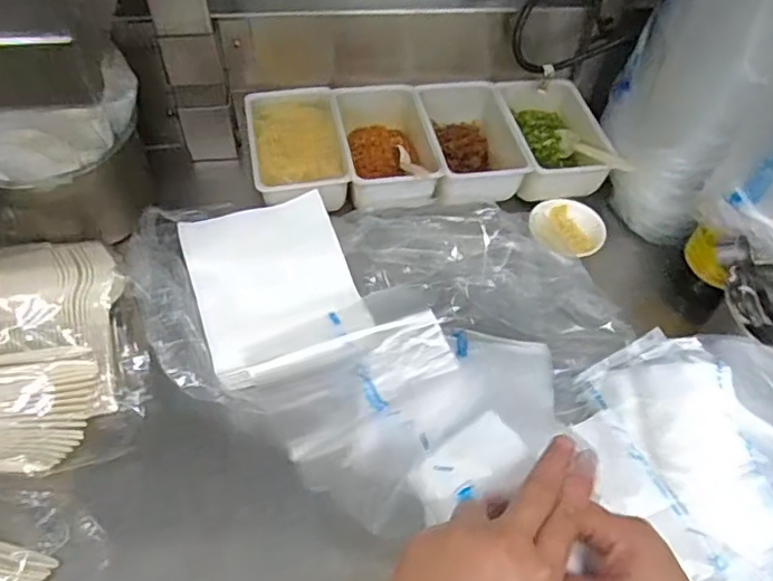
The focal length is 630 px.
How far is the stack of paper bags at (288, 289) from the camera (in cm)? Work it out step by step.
Edge pixels: (255, 208), (298, 366)
Physical size: about 13.7 cm
Apparent size = sqrt((298 - 255)^2 + (366 - 208)^2) = 164 px
Depth = focal length * physical size / apparent size = 630 * 13.7 / 164 = 52.6 cm
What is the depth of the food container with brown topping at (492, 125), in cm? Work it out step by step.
Edge pixels: (464, 81), (488, 202)
Physical size: about 12.6 cm
Apparent size = sqrt((488 - 464)^2 + (202 - 81)^2) = 123 px
Depth = focal length * physical size / apparent size = 630 * 12.6 / 123 = 64.5 cm
